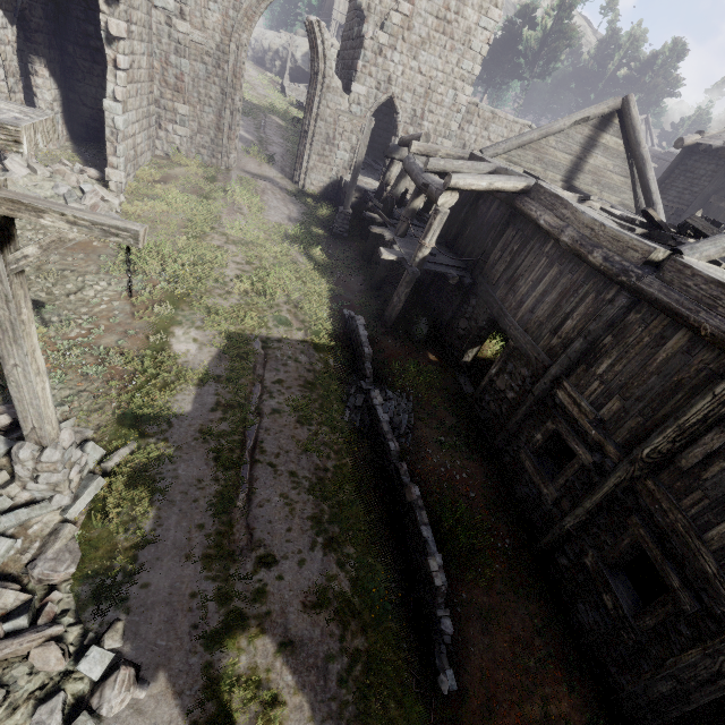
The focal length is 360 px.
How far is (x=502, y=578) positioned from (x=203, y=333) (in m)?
8.81

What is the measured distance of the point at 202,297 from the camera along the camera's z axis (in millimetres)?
10508

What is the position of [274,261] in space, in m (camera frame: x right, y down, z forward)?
(-3.20, -3.70, 13.23)

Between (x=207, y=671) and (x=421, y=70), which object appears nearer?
(x=207, y=671)

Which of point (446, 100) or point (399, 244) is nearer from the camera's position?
point (399, 244)

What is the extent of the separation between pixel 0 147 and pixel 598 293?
29.3ft

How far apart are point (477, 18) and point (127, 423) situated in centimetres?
2212

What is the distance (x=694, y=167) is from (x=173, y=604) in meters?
27.1

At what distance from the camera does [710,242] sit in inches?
261

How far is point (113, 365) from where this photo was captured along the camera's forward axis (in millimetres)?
7922

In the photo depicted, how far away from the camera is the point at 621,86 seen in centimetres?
5569

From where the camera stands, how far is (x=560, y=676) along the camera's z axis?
6188 mm

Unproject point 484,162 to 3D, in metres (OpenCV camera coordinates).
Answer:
(3.94, -6.48, 11.74)

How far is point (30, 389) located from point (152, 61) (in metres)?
17.0

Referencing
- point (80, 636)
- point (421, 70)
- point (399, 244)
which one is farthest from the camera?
point (421, 70)

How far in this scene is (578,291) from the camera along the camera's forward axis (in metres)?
8.10

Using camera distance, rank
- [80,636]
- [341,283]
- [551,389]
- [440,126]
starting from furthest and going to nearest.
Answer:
[440,126]
[341,283]
[551,389]
[80,636]

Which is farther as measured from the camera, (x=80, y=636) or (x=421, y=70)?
(x=421, y=70)

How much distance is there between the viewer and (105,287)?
9.70 m

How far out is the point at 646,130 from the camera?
48344 millimetres

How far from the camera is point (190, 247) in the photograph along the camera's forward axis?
475 inches

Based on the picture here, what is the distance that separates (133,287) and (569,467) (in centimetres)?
1163

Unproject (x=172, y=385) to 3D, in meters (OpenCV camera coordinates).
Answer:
(-4.14, 0.51, 7.90)
